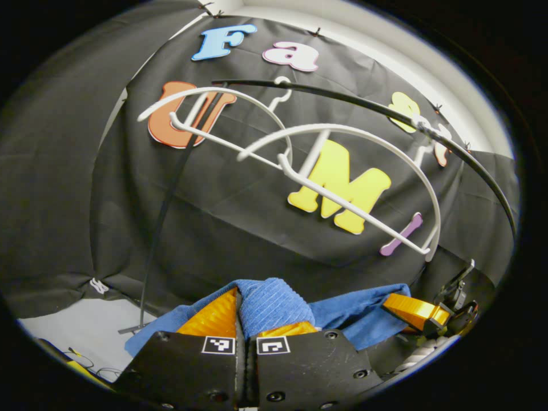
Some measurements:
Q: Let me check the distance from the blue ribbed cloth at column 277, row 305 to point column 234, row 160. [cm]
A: I'd say 55.7 cm.
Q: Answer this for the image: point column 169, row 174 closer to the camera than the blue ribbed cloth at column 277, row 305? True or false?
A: False
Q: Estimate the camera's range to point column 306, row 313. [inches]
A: That's 3.6 in.
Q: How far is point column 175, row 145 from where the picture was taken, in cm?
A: The depth is 56.5 cm.
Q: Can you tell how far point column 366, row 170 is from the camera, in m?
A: Somewhere near 0.594 m.
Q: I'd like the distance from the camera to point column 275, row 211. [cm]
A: 62.8 cm or so.
